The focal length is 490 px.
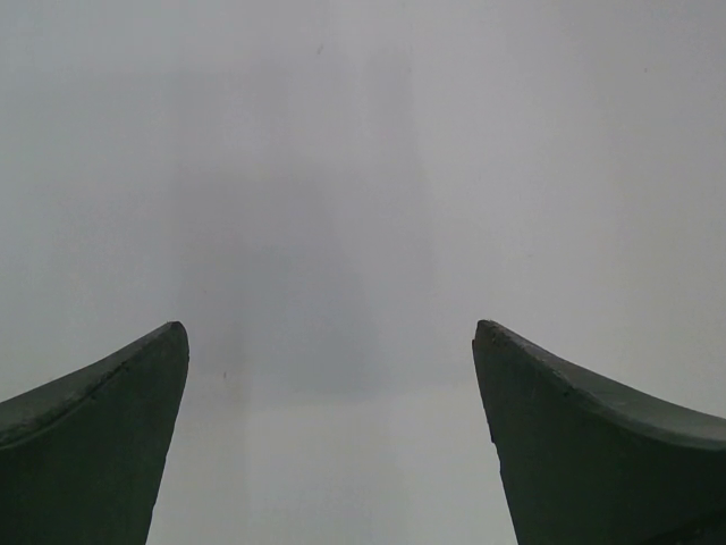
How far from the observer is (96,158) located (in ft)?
0.978

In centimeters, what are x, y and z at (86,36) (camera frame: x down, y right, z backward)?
(-16.7, -19.6, -33.4)

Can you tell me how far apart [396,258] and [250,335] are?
90 mm

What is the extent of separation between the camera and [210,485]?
23.1 centimetres

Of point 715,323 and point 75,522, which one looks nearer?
point 75,522

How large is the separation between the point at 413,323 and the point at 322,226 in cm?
7.5

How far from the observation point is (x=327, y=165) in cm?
29.4

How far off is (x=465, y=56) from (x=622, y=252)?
0.519 feet

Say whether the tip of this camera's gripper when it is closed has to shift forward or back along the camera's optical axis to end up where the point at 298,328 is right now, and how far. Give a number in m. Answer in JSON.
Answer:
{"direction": "forward", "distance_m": 0.109}

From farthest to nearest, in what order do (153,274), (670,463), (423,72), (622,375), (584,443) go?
(423,72)
(153,274)
(622,375)
(584,443)
(670,463)

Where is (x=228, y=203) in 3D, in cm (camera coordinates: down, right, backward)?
(-4.1, -8.0, -28.5)

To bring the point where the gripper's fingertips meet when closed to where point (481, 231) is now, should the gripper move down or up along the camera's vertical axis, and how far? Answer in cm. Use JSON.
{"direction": "up", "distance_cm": 4.2}

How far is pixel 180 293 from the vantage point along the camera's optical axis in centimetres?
26.6

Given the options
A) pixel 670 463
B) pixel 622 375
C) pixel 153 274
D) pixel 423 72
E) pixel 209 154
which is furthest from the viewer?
pixel 423 72

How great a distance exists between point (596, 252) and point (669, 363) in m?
0.066

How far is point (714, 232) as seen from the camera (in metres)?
0.277

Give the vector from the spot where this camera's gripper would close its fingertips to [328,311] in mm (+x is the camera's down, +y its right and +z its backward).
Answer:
(3, -9, -113)

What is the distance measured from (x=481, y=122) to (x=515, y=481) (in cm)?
23.6

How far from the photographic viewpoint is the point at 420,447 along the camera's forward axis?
23.7 cm

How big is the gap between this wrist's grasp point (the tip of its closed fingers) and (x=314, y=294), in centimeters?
11.7

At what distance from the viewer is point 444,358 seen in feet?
0.828

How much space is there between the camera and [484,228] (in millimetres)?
278

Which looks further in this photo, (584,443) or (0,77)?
(0,77)

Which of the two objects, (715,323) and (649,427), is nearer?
(649,427)

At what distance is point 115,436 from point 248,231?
0.191 m

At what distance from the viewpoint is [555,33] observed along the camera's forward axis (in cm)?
32.8

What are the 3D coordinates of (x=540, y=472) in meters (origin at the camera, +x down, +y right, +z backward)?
(0.042, 0.037, -0.105)
